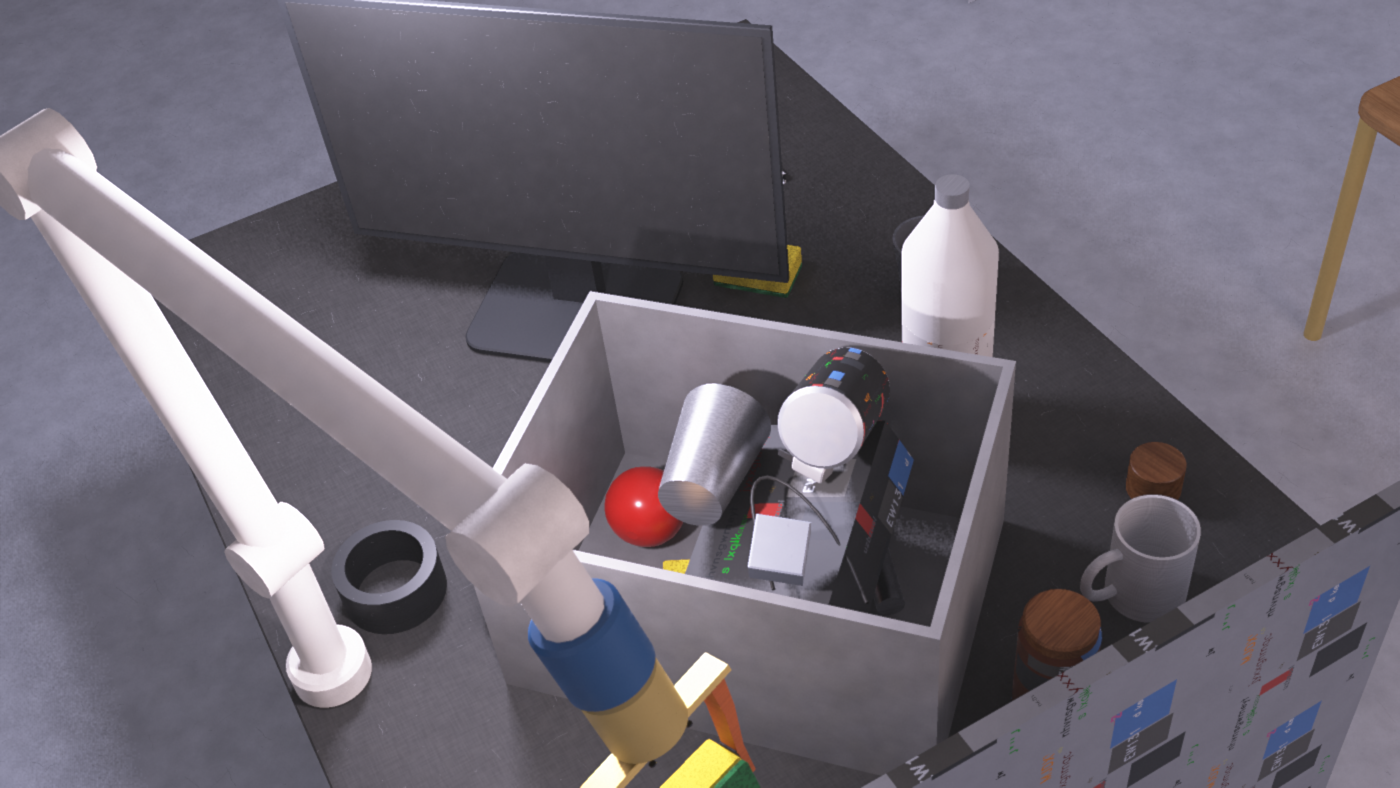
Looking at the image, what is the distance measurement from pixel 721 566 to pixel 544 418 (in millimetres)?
205

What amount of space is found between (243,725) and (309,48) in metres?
1.05

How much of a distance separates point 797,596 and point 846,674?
9.5 centimetres

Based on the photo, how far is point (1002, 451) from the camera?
136.9cm

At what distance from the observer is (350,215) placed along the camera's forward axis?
1.74m

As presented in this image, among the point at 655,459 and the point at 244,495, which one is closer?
the point at 244,495

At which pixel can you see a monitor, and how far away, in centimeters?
(551, 148), 159.0 centimeters

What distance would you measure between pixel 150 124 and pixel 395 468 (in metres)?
2.60

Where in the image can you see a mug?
[1143, 575]

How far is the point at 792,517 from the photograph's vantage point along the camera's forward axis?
135.8 centimetres

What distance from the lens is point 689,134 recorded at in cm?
152.8

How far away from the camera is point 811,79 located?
2.03 m

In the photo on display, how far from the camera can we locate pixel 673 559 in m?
1.50

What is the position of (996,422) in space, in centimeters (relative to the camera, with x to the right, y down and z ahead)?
(24.8, 2.4, 129.7)

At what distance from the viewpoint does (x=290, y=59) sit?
335.6cm

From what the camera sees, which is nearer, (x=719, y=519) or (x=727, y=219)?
(x=719, y=519)

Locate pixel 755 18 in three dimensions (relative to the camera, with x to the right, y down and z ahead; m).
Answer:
(0.118, -0.799, 3.298)

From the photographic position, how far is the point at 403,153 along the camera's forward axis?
5.417ft

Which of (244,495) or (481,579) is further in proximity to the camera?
(244,495)
